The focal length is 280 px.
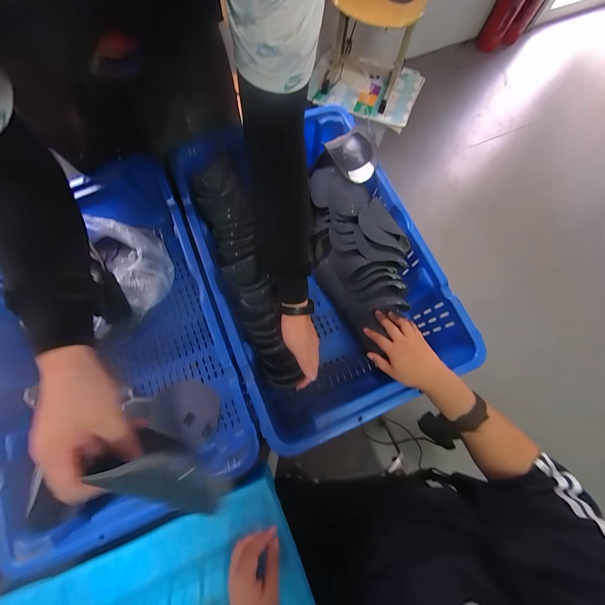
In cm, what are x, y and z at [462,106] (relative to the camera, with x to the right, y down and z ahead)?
(109.9, -134.7, 191.0)

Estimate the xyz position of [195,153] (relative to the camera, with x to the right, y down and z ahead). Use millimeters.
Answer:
(-242, -337, 626)

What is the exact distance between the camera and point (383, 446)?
1145 millimetres

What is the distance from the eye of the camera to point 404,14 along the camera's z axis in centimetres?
112.9

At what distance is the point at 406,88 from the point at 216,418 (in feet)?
5.99

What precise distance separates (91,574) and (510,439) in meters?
0.67

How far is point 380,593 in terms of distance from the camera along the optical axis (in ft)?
1.65

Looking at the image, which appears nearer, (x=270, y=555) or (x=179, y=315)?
(x=270, y=555)

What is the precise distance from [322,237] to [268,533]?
0.57 metres

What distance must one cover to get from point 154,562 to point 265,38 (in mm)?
685

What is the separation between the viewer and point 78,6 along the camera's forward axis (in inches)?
9.24

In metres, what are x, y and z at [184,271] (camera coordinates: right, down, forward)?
(-0.297, -0.078, 0.699)

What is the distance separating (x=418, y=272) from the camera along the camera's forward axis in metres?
0.60

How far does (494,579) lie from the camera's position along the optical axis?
0.35m

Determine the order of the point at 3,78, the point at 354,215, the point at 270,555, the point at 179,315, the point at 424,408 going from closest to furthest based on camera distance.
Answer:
the point at 3,78 → the point at 270,555 → the point at 354,215 → the point at 179,315 → the point at 424,408

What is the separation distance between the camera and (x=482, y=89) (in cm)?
190.6

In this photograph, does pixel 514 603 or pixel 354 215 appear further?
pixel 354 215

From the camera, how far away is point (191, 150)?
0.62 meters

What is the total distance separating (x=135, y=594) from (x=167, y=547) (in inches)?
2.78

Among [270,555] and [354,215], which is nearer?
[270,555]

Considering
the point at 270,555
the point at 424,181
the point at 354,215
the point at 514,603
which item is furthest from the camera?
the point at 424,181

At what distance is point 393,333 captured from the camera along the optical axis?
1.684ft

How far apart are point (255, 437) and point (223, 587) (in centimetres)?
21.0
